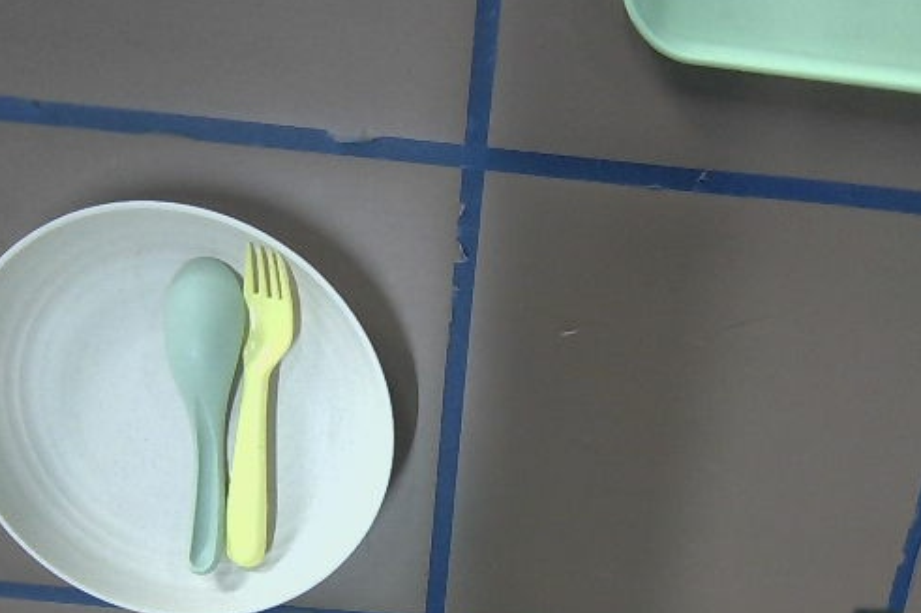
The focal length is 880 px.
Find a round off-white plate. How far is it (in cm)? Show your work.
Location: (74, 432)
Edges: (11, 250), (332, 570)
Size in pixels = sqrt((332 - 11)^2 + (570 - 250)^2) = 453 px
Physical size ≈ 19.8 cm
Depth = focal length * physical size / size in pixels = 880 * 19.8 / 453 = 38.5 cm
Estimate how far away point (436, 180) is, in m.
0.385
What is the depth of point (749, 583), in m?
0.453
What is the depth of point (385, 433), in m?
0.407
